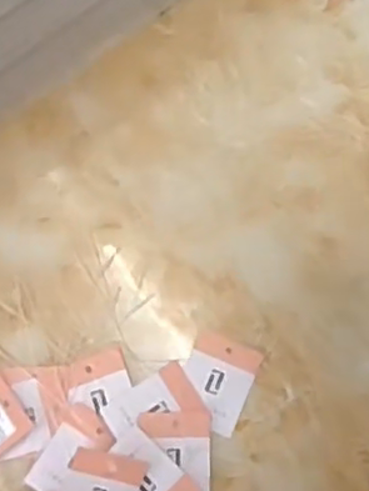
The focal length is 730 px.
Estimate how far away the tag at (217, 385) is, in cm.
40.8
